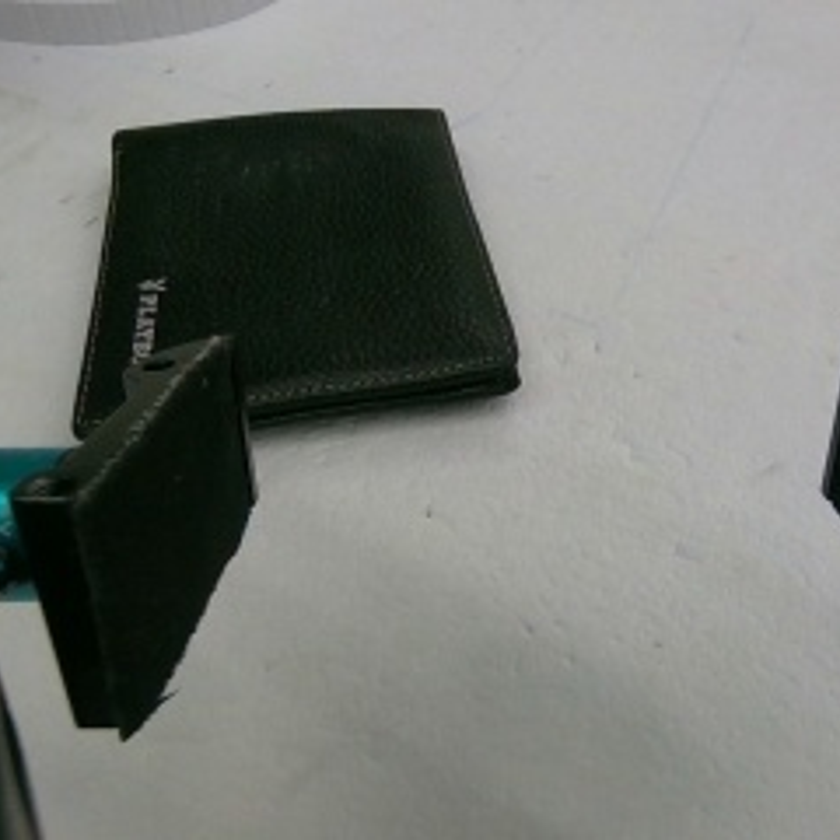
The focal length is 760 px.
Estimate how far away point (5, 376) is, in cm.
18.1
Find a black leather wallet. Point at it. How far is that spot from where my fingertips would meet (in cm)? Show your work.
Where the fingertips would meet: at (538, 463), depth ≈ 11.2 cm
Black leather wallet: at (292, 239), depth ≈ 19.4 cm
Forward = object depth - fingertip depth = 19.4 - 11.2 = 8.2 cm
Right of the fingertips ≈ -5.6 cm
Down from the fingertips ≈ -5.2 cm
Total distance = √(forward² + right² + down²) = √(8.2² + (-5.6)² + (-5.2)²) = 11.2 cm
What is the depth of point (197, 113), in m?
0.26
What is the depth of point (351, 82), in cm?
27.1
